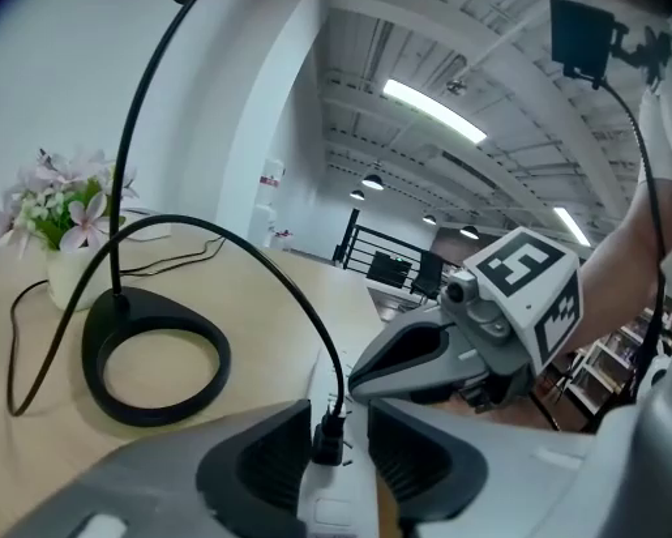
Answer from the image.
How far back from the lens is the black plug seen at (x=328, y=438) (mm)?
That's 93 millimeters.
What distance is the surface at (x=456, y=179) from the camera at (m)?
Approximately 3.375 meters.
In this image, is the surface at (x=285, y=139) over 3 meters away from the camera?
no
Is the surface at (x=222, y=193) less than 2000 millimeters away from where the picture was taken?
yes
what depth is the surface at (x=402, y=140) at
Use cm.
It's about 305.5 centimeters away.
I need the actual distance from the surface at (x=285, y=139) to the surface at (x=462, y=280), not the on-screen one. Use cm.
approx 257.8 centimeters
